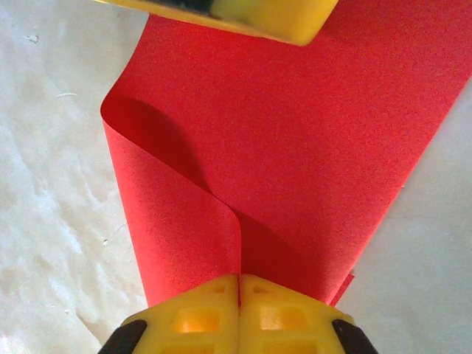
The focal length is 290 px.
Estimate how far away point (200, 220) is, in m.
0.097
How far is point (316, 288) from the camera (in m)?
0.083
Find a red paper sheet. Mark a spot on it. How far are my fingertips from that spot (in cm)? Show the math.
Where the fingertips would meet: pixel (238, 289), depth ≈ 9.3 cm
Red paper sheet: pixel (264, 154), depth ≈ 8.7 cm
Forward = object depth - fingertip depth = 8.7 - 9.3 = -0.6 cm
Right of the fingertips ≈ 0.8 cm
Down from the fingertips ≈ -4.3 cm
Straight-line distance = sqrt(forward^2 + right^2 + down^2) = sqrt((-0.6)^2 + 0.8^2 + (-4.3)^2) = 4.4 cm
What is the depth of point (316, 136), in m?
0.081
